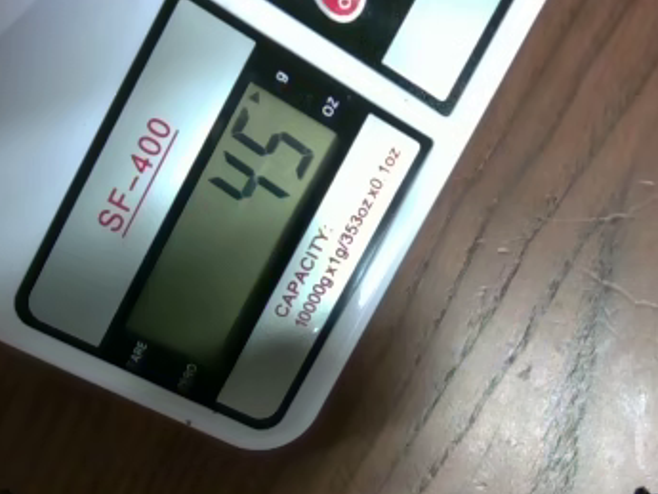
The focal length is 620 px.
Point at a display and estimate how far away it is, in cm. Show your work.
Location: (273, 145)
Edges: (174, 349), (297, 110)
Size in the image = sqrt((297 - 174)**2 + (349 - 110)**2) = 269 px
Actual size ~ 5.2 cm
Distance = focal length * actual size / size in the image = 620 * 5.2 / 269 = 12.0 cm
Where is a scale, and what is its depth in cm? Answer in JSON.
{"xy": [145, 195], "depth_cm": 11.6}
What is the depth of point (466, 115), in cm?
12.5
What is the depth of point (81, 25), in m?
0.109
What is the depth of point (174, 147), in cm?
11.5
